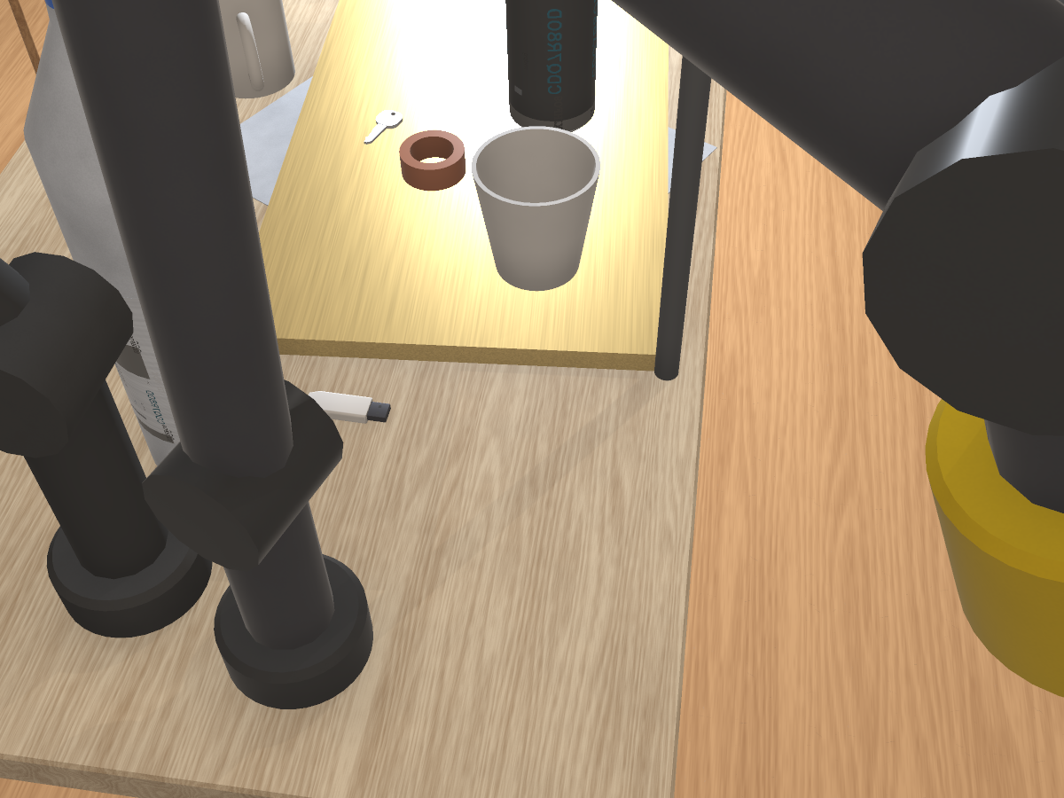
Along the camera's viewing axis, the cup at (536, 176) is 80.2 cm out.
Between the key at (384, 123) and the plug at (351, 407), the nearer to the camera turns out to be the plug.
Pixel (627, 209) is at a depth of 85.2 cm.
